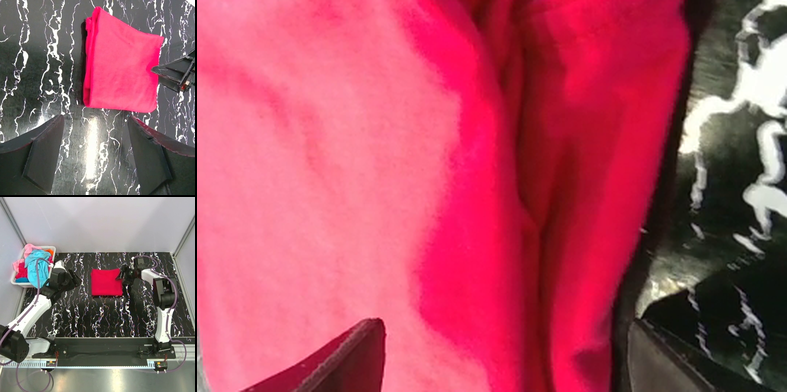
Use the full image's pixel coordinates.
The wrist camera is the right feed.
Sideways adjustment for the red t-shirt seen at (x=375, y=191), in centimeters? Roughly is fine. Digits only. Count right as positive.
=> -3
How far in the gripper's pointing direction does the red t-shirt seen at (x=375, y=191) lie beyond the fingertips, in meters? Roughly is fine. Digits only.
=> 0.03
